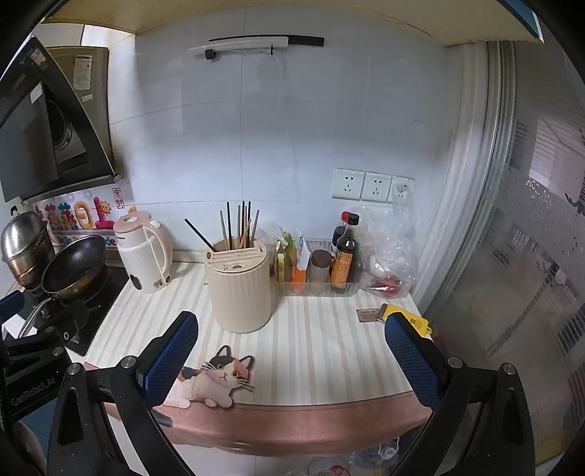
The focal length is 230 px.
- estimated depth of the cream ribbed utensil holder @ [240, 288]: 0.468 m
- which nearer the cream kettle @ [144, 253] vs the plastic bag @ [391, 256]: The cream kettle
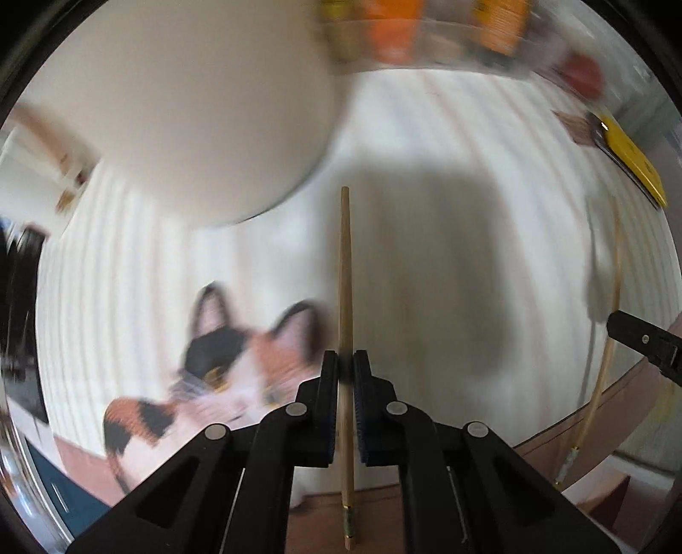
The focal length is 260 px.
- estimated depth of the desk @ [426, 140]: 0.176 m
- which nearer the spot at pixel [321, 399] vs the spot at pixel [326, 484]: The spot at pixel [321, 399]
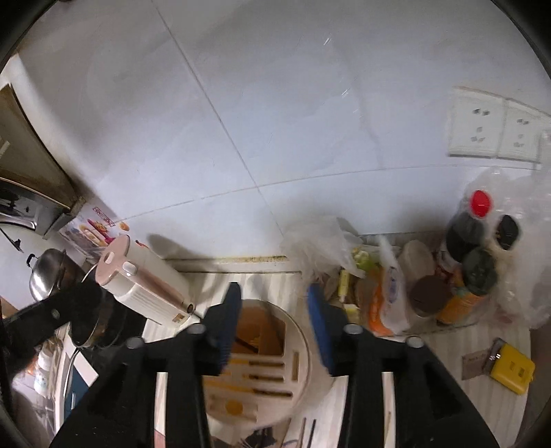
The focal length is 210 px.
- estimated depth of the spot at pixel [210, 205]: 0.321 m
- which nearer the spot at pixel [331, 179] vs the spot at pixel [293, 323]: The spot at pixel [293, 323]
